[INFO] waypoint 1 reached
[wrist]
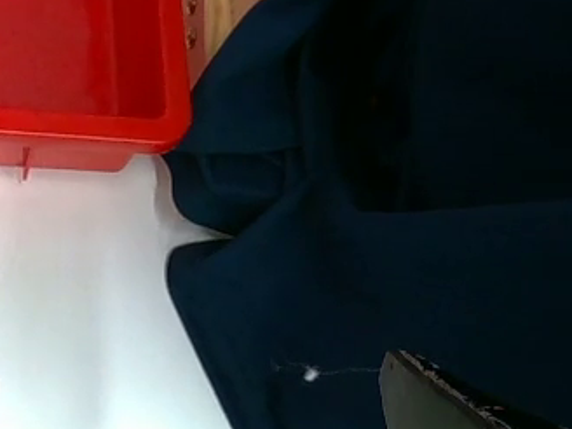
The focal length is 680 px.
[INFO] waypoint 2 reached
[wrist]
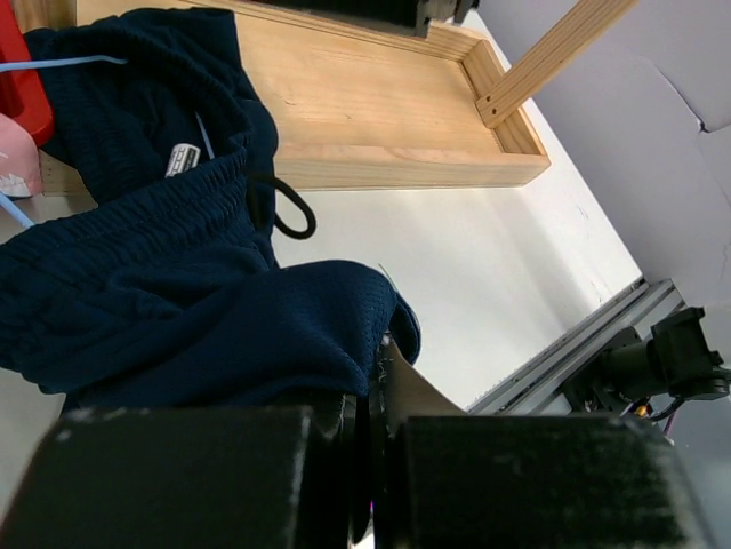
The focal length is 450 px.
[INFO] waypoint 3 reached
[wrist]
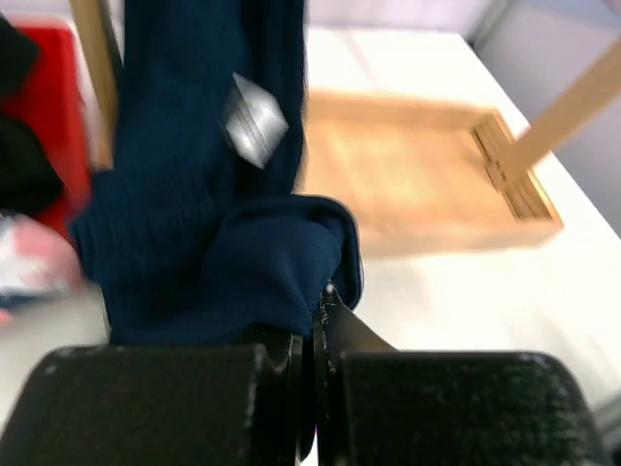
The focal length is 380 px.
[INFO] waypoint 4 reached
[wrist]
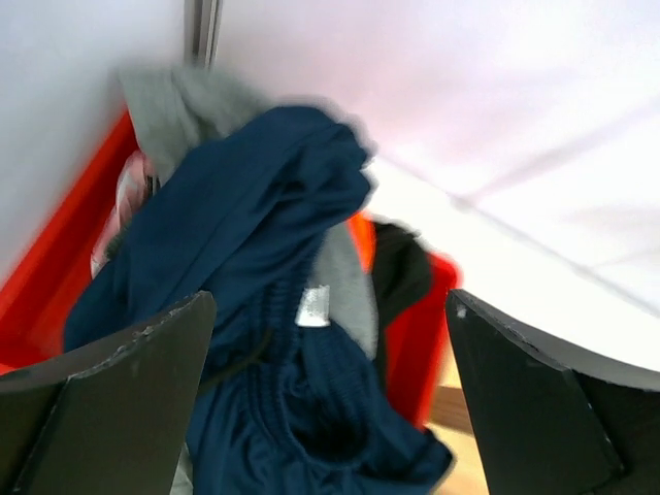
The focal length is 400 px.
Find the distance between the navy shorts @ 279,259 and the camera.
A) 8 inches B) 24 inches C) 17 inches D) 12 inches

D

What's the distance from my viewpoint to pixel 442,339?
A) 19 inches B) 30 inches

A

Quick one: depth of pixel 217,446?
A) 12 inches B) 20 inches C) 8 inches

A

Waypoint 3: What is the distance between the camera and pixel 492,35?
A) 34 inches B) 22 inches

A

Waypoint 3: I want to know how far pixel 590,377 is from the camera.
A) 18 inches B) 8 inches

A

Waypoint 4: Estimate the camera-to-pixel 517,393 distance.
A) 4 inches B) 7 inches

A

